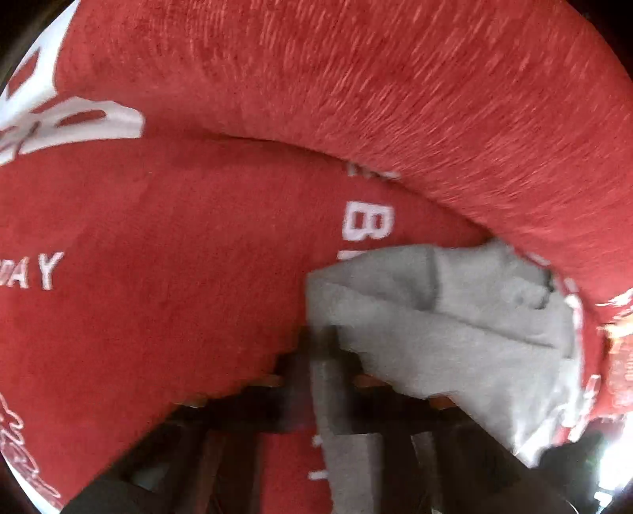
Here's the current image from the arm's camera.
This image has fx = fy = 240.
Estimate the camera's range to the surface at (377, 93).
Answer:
0.069 m
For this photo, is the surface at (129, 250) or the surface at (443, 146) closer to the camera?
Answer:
the surface at (443, 146)
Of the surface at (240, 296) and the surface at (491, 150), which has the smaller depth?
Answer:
the surface at (491, 150)
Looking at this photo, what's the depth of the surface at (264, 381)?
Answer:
0.082 m
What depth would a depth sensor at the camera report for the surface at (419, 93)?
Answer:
0.062 m
